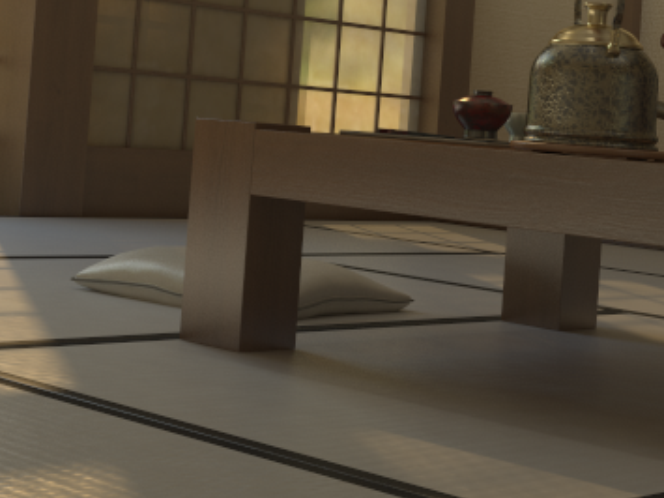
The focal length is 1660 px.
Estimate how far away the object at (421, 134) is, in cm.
286.2
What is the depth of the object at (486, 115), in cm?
276.7
